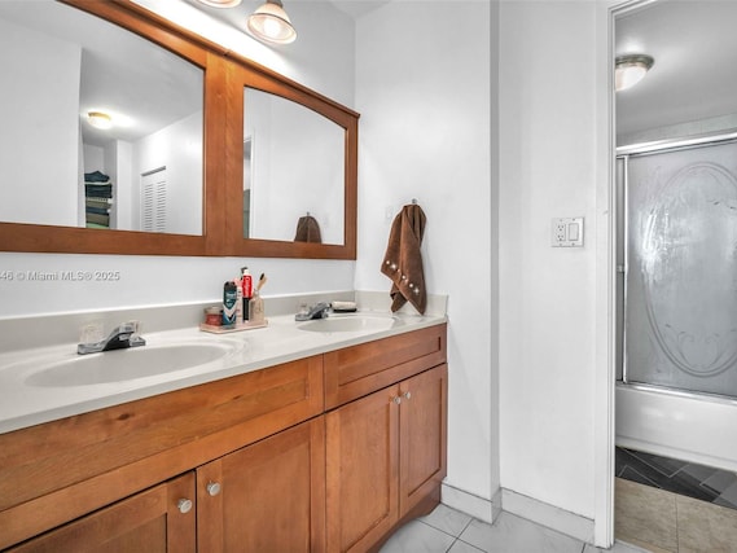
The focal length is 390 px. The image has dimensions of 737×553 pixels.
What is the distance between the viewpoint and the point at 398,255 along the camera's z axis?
6.05 ft

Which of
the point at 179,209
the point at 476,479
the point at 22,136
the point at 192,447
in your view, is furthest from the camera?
the point at 476,479

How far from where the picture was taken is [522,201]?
168 centimetres

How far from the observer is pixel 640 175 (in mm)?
2604

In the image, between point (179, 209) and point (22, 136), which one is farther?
point (179, 209)

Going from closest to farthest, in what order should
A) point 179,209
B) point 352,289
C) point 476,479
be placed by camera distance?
point 179,209
point 476,479
point 352,289

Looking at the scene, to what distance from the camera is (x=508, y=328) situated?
172 centimetres

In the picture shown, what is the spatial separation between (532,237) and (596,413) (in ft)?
2.44

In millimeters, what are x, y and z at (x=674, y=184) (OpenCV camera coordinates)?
(1978, -595, 2515)

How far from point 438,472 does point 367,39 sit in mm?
2168

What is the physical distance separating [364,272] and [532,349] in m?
0.90

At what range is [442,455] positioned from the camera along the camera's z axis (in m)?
1.74

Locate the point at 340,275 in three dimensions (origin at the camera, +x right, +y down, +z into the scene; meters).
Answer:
(-0.15, -0.01, 2.05)

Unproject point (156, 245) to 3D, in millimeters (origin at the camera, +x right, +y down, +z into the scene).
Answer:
(-730, -107, 1334)

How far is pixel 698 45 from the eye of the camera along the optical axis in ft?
6.77

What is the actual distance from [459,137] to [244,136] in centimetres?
93

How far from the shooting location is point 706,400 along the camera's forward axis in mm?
2112

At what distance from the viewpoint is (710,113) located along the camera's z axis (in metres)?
2.80

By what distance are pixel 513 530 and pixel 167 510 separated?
1.40 m

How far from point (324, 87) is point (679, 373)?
2763 mm

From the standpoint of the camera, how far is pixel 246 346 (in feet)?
3.73

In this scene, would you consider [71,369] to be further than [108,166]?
No

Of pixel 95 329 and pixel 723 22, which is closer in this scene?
pixel 95 329
